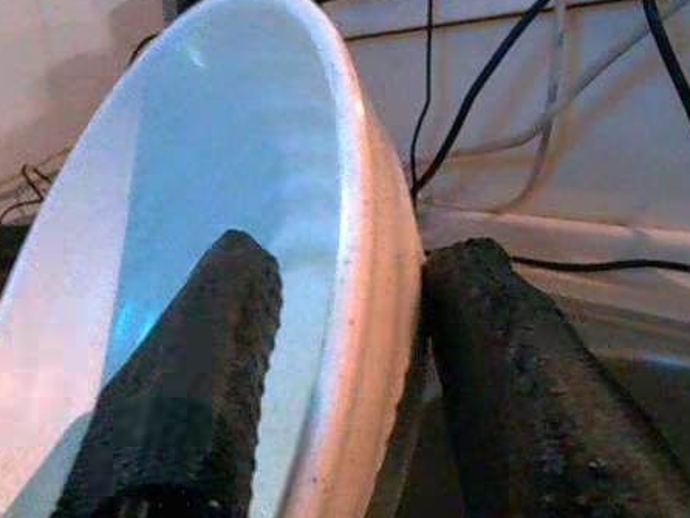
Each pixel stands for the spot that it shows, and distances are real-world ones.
Measured point to point, the spot at pixel (686, 356) and the spot at pixel (328, 27) are 12.7 inches apart.
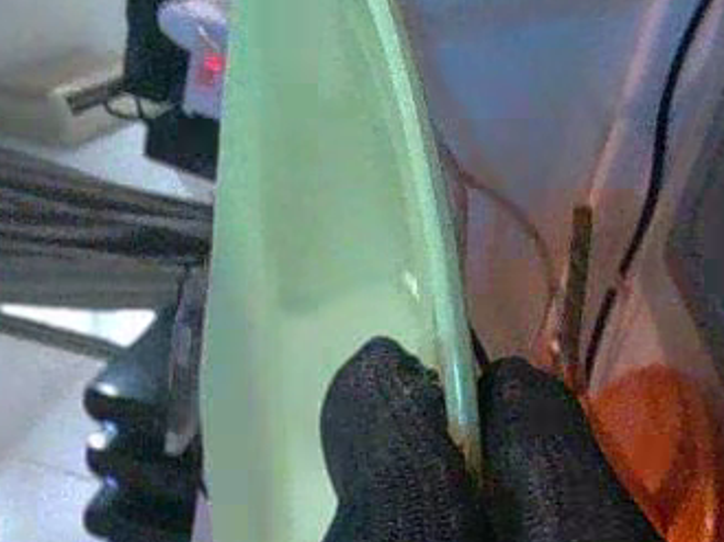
Measured point to point, the spot at pixel (378, 374) and the spot at pixel (525, 345) are 18.2 inches apart.
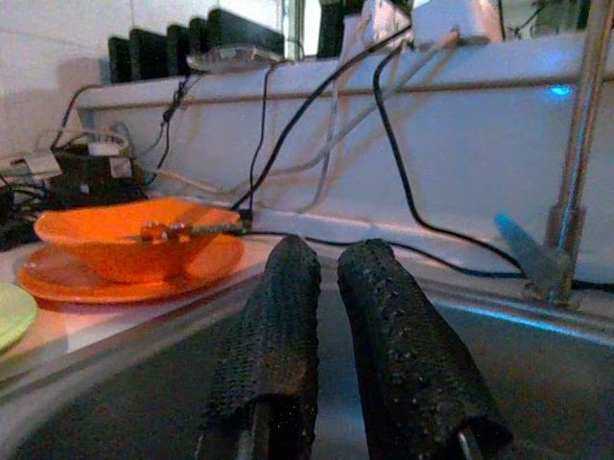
Measured point to point, the spot at pixel (38, 134) and the spot at pixel (48, 206) are 8.1 inches apart.
